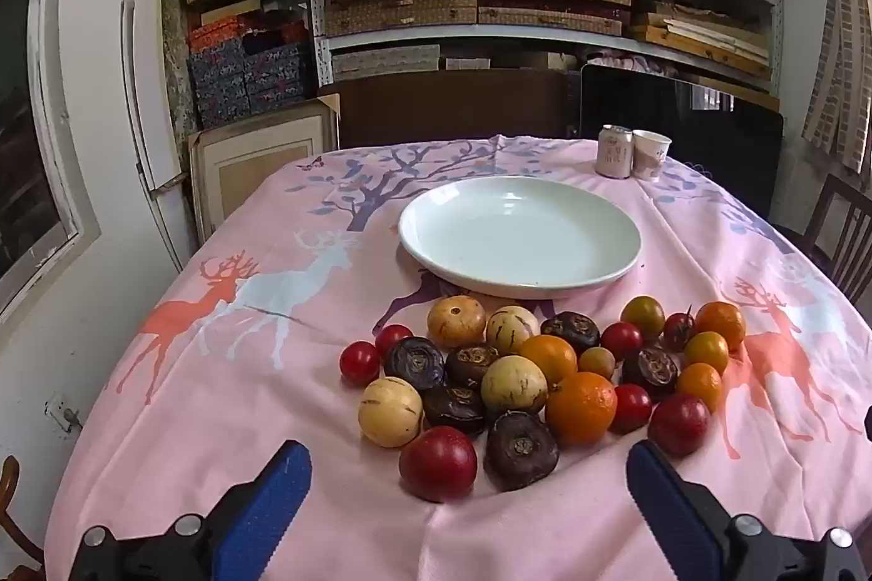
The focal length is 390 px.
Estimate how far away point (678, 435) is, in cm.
20.0
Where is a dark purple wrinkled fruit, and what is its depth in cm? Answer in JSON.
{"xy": [652, 369], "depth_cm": 24.6}
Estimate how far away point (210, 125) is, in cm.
116.9
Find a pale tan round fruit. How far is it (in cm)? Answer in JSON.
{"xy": [391, 404], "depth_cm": 20.8}
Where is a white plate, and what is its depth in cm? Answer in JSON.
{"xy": [509, 237], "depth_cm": 41.4}
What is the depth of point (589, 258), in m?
0.381
